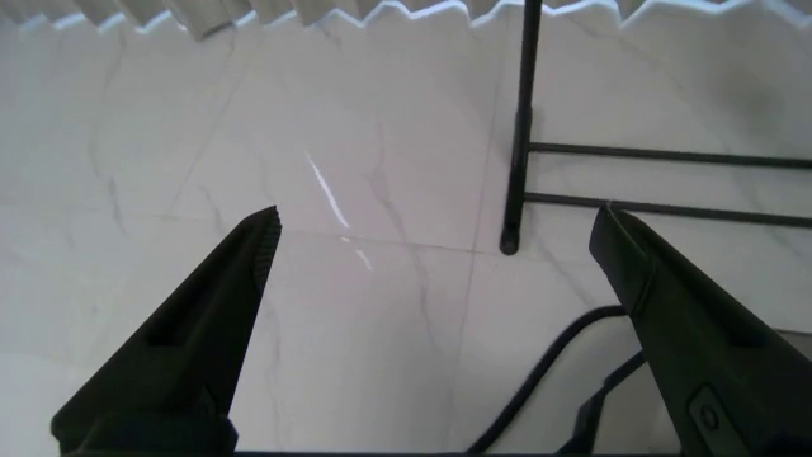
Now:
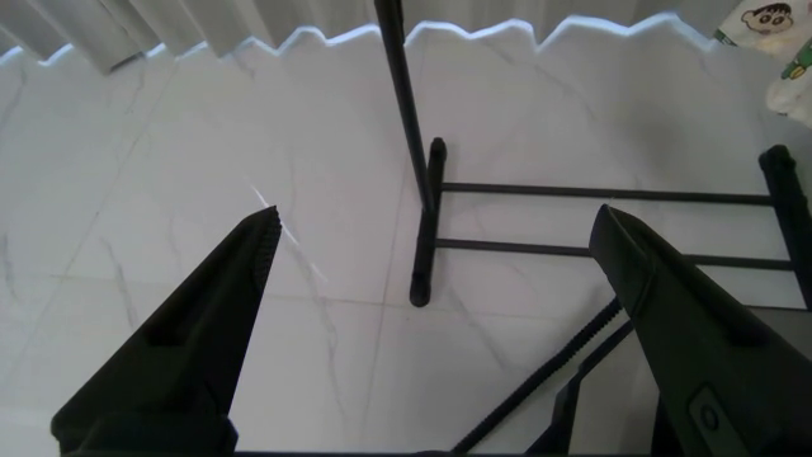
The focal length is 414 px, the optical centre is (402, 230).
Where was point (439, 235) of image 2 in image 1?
[527, 190]
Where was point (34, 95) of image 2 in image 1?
[134, 59]
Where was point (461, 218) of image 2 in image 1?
[548, 176]
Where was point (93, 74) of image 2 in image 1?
[187, 40]
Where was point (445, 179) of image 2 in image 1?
[533, 140]
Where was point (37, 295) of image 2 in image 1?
[141, 232]
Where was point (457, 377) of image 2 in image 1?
[548, 320]
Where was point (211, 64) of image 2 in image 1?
[297, 32]
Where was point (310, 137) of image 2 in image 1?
[396, 100]
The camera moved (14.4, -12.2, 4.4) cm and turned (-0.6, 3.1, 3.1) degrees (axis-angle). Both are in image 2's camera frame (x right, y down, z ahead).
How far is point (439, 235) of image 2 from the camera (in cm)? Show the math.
Match in image 1: (527, 190)
Lens distortion: small
Without the rotation = (527, 190) rotated by (0.6, -3.1, -3.1) degrees = (501, 180)
Shift in x = 501 − 439 = 62 px
Pixels from centre = 501 − 402 = 99 px
Depth = (focal length × move right − pixels from centre × move ahead) / shift = (414 × 14.4 − 99 × 4.4) / 62 = (5961.6 − 435.6) / 62 = 5526 / 62 = 89.1 cm
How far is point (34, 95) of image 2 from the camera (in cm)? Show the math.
Match in image 1: (134, 59)
Lens distortion: small
Without the rotation = (134, 59) rotated by (0.6, -3.1, -3.1) degrees = (90, 63)
Shift in x = 90 − 34 = 56 px
Pixels from centre = 90 − 402 = -312 px
Depth = (focal length × move right − pixels from centre × move ahead) / shift = (414 × 14.4 − (-312) × 4.4) / 56 = (5961.6 − (-1372.8)) / 56 = 7334.4 / 56 = 131.0 cm
